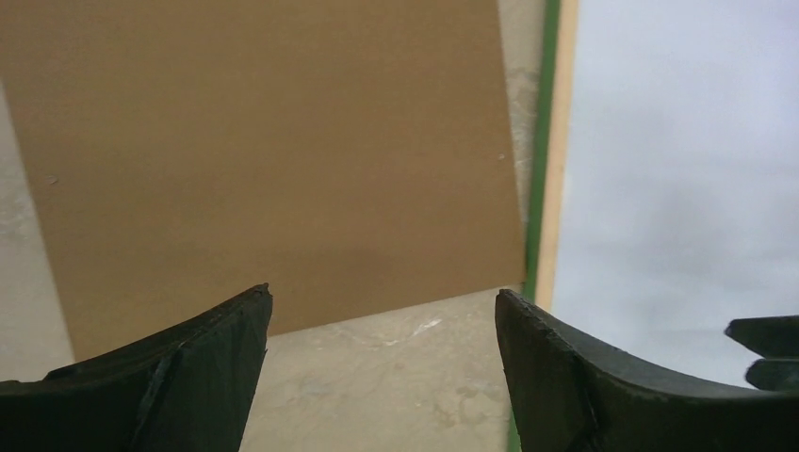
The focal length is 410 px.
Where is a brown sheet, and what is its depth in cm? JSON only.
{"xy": [265, 140], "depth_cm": 25.9}
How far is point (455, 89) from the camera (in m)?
0.288
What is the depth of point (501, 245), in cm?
31.0
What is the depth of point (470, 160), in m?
0.297
